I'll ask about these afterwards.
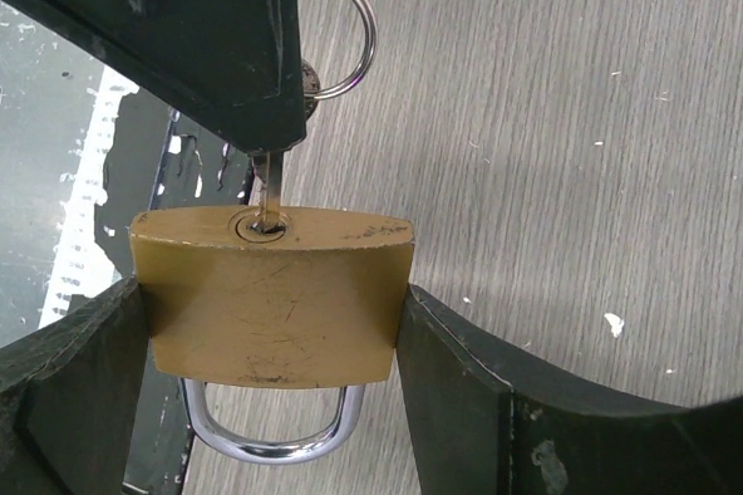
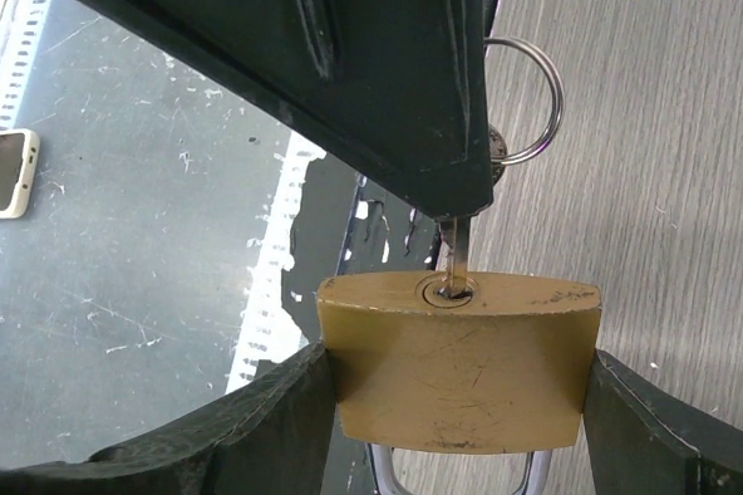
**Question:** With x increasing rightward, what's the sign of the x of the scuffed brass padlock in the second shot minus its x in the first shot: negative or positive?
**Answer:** Positive.

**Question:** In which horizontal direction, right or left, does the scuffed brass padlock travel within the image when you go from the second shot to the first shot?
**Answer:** Left.

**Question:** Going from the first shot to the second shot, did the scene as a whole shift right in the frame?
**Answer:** Yes.

